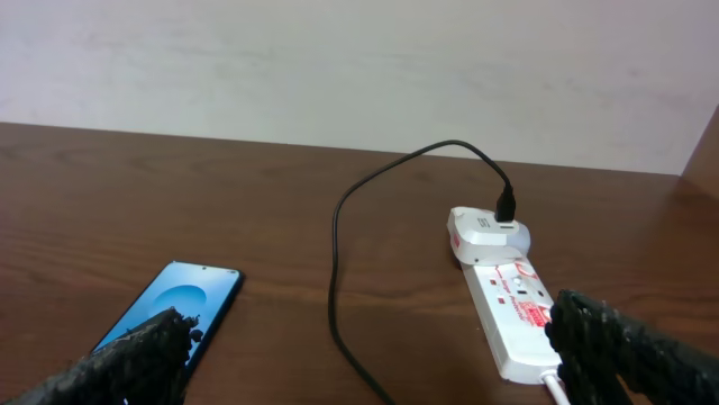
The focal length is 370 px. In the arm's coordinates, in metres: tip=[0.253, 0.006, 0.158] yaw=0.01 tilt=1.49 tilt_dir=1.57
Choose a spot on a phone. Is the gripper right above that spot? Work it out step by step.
Phone: at (191, 287)
Where the gripper would land: below the picture
Gap right in the picture ≈ -0.131 m
Gap up in the picture ≈ 0.173 m
Picture right, in the arm's axes = (cos(yaw), sin(yaw)) = (cos(0.01), sin(0.01)) = (1.000, 0.010)
Picture up, in the arm's axes = (-sin(yaw), cos(yaw)) = (-0.010, 1.000)
Move = gap right · picture right + gap up · picture up = -0.131 · (1.000, 0.010) + 0.173 · (-0.010, 1.000) = (-0.133, 0.172) m
Target = tip + move = (0.253, 0.006) + (-0.133, 0.172) = (0.120, 0.178) m
Length of the move = √((-0.133)² + 0.172²) = 0.217 m
Lined up (within 0.02 m)? 0.217 ≥ 0.02, so no
